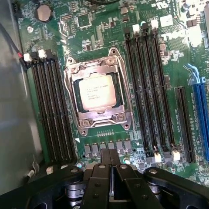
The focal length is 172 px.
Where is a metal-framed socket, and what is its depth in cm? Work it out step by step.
Pixel: (96, 124)
Opposite edges: (70, 99), (129, 86)
Apparent span = √((129 − 70)² + (99 − 86)²) = 60 px
Physical span ≈ 7.6 cm
Depth = focal length × physical span ÷ apparent span = 172 × 7.6 ÷ 60 = 21.8 cm
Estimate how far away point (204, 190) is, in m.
0.08
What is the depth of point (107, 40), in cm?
21.1
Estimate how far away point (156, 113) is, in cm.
20.4
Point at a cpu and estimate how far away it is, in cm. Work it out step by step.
Pixel: (96, 92)
Opposite edges: (80, 97), (114, 90)
Apparent span = √((114 − 80)² + (97 − 90)²) = 35 px
Physical span ≈ 4.2 cm
Depth = focal length × physical span ÷ apparent span = 172 × 4.2 ÷ 35 = 20.6 cm
